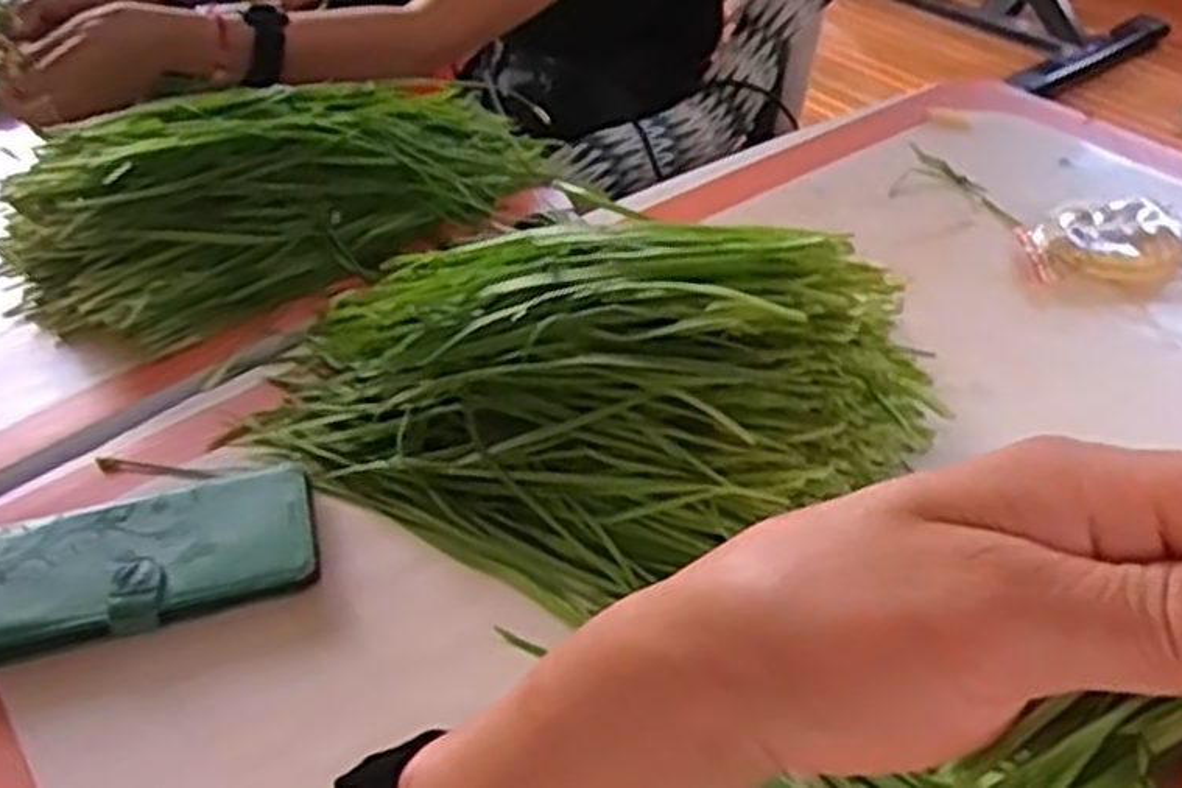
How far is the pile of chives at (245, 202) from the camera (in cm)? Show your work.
Edge pixels: (18, 312), (507, 117)
Physical size: about 34.5 cm
Size in the image = sqrt((507 - 18)^2 + (312 - 117)^2) = 526 px
Focal length: about 1180 px
Distance = focal length * physical size / size in the image = 1180 * 34.5 / 526 = 77.4 cm
